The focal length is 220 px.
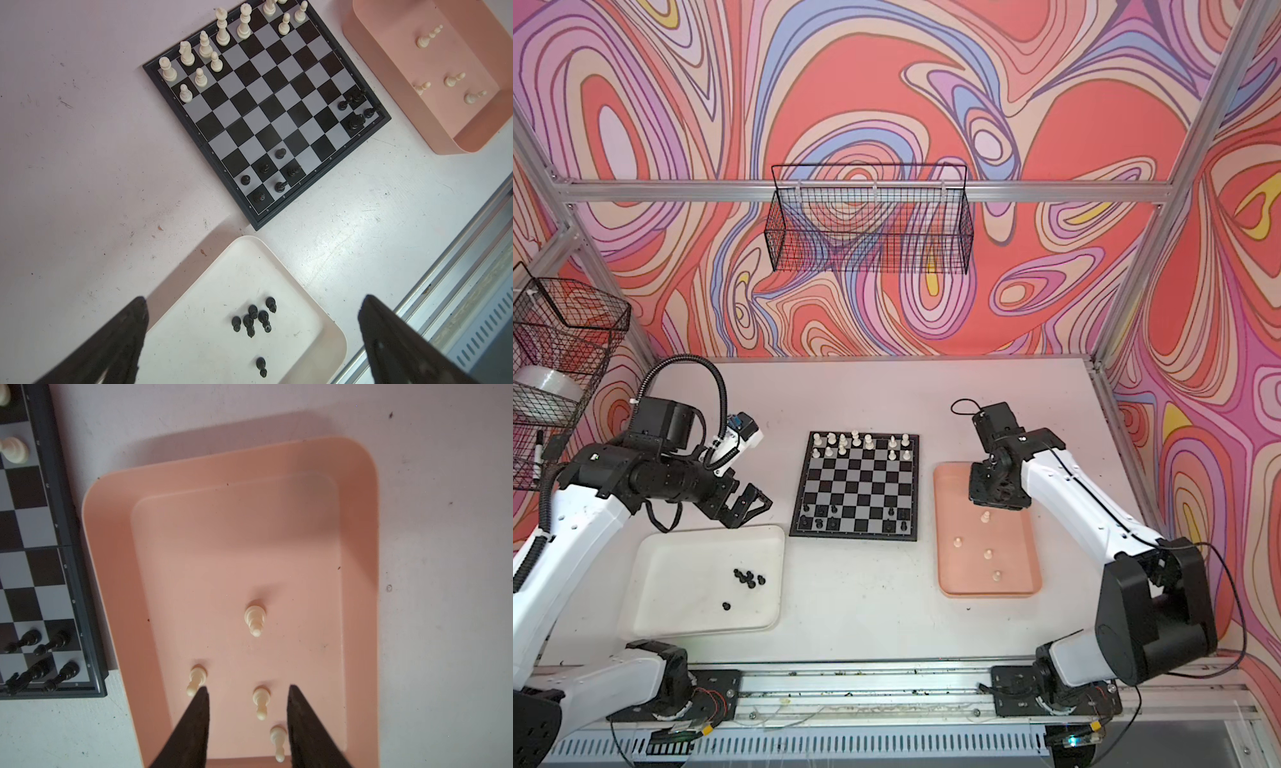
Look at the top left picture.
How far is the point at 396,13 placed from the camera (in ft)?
1.161

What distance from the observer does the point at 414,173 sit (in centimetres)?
33.7

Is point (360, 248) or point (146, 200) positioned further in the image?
point (360, 248)

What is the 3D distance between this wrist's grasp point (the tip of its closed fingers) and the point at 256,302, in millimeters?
211

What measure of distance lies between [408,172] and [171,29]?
407 millimetres

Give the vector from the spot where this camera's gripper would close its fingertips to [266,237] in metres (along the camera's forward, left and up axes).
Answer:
(0.203, -0.016, -0.008)

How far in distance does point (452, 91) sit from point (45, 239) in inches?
24.60

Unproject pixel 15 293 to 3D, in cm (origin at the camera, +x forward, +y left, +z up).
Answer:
(25.4, 29.0, -11.4)

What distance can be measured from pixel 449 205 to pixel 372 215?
0.424ft

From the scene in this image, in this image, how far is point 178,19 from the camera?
0.308m

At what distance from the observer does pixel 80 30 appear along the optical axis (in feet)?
0.950

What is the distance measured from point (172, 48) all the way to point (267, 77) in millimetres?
132

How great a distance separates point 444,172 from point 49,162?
56.8cm

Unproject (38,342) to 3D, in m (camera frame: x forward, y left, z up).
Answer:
(0.253, 0.260, -0.168)

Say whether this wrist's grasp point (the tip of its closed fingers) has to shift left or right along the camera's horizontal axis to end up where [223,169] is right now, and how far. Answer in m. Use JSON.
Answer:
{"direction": "left", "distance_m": 0.041}

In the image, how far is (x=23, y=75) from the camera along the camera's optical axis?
275 mm

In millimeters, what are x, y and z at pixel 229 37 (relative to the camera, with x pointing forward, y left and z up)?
(289, 37, 198)

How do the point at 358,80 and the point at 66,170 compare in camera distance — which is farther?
the point at 358,80

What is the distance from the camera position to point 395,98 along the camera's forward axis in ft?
1.108

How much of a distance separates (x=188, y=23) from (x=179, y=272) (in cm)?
33.2

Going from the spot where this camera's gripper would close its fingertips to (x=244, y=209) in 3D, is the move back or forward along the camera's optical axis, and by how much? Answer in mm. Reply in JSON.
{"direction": "forward", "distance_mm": 182}

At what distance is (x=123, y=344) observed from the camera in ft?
0.265

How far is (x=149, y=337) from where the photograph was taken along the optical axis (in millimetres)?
266

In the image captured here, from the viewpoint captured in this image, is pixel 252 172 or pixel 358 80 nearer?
pixel 252 172

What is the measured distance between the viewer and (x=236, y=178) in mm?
279
